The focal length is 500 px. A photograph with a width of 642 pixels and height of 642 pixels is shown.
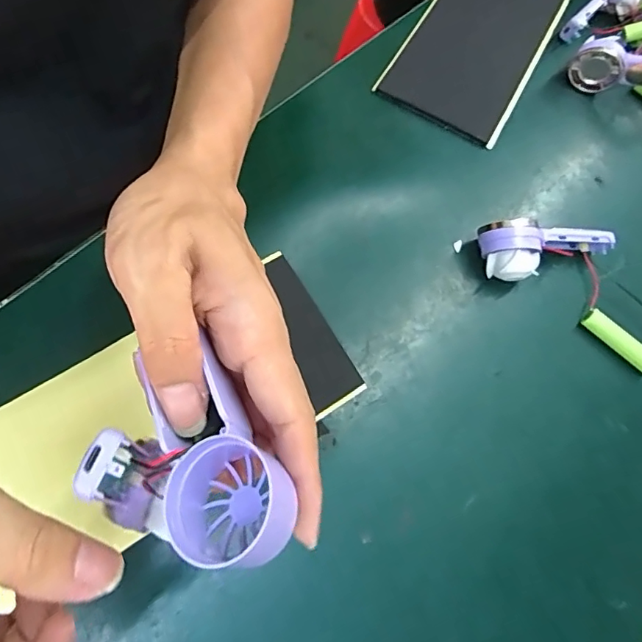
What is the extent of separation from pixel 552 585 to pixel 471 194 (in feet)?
0.818

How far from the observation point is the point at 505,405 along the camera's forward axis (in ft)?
1.135

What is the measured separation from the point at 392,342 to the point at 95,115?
0.241 m

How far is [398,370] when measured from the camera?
34.1 centimetres

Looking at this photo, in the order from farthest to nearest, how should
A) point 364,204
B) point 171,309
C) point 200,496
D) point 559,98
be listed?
point 559,98 → point 364,204 → point 200,496 → point 171,309

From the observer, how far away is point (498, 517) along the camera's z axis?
0.327 metres

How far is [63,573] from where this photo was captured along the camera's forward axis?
18.1cm

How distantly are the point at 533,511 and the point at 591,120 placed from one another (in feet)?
1.033

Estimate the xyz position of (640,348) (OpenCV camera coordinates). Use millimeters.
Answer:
(208, 13, 357)

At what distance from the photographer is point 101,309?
0.324 metres

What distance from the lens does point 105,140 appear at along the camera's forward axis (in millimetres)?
302

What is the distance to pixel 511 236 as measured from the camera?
0.340 metres

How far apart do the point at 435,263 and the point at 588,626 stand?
218 millimetres

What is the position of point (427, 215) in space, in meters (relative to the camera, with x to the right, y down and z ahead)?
(0.078, -0.081, 0.372)

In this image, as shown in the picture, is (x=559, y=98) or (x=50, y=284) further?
(x=559, y=98)

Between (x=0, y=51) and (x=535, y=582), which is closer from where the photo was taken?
(x=0, y=51)

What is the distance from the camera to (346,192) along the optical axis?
0.367 m

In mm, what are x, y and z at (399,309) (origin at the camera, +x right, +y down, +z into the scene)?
(52, -11, 355)

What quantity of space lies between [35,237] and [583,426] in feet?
1.254

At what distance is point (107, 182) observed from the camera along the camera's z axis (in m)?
0.319

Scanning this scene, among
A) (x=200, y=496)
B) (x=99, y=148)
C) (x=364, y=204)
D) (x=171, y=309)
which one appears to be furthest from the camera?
(x=364, y=204)

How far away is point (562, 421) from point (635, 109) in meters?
0.285

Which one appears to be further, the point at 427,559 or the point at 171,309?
the point at 427,559
